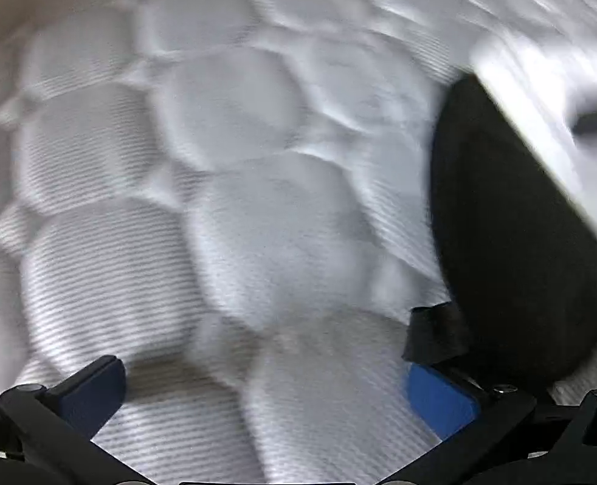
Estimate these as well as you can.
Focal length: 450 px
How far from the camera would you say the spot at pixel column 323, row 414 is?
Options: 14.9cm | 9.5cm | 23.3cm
14.9cm
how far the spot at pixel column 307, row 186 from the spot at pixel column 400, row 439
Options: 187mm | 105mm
105mm
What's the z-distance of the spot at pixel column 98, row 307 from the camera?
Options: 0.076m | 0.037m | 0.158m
0.158m
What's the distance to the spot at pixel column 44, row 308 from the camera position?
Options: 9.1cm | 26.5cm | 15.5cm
15.5cm
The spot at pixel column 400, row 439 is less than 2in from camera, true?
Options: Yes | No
No
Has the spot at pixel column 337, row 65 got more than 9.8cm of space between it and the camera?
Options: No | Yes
Yes
